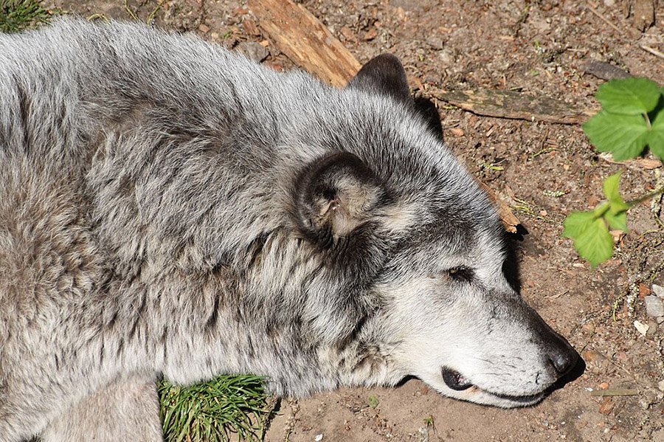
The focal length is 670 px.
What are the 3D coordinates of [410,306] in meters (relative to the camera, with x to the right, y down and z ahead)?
(0.47, 0.51, 3.97)

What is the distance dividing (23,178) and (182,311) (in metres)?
1.18

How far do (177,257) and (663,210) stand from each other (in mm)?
3879

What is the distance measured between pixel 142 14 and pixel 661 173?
187 inches

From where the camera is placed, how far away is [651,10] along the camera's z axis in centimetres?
633

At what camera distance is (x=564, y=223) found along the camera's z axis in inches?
138

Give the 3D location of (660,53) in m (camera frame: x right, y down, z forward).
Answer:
(2.98, -1.52, 6.07)

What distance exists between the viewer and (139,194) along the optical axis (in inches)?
151

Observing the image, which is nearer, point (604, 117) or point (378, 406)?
point (604, 117)

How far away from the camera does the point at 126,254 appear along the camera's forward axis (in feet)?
12.6

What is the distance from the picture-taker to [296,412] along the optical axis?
15.0 feet

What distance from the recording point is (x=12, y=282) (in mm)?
3744

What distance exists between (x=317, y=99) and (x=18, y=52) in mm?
1910

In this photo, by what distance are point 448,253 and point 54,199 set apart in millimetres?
2292

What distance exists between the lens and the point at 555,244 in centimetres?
529

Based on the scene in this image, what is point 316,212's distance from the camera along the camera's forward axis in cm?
367

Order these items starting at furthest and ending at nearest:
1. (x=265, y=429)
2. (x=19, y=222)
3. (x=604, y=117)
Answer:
(x=265, y=429) > (x=19, y=222) > (x=604, y=117)

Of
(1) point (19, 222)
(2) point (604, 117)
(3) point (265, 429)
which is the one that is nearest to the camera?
(2) point (604, 117)

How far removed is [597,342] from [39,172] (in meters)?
3.90

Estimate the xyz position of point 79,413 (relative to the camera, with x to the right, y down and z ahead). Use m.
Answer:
(-1.61, 1.23, 4.27)

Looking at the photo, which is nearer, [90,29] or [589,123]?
[589,123]

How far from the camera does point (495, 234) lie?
433 centimetres

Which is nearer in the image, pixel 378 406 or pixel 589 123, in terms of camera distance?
pixel 589 123
